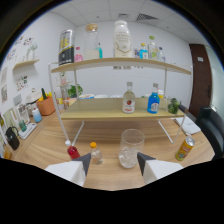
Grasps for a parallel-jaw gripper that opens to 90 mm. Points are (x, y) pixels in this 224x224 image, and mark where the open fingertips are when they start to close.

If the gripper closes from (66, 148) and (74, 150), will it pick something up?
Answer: Yes

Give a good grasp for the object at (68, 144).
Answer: [[67, 154], [73, 143]]

